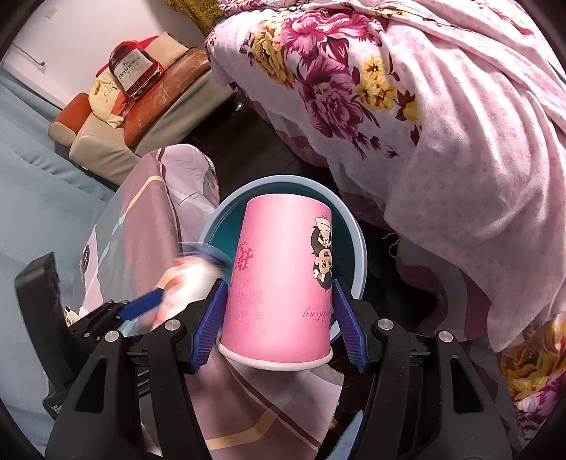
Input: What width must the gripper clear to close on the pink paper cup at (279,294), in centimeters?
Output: 5.1 cm
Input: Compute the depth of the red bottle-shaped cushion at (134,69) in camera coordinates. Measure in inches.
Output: 31.5 in
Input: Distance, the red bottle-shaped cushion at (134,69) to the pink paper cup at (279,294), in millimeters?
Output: 1472 mm
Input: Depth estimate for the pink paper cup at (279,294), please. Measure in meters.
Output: 0.093 m
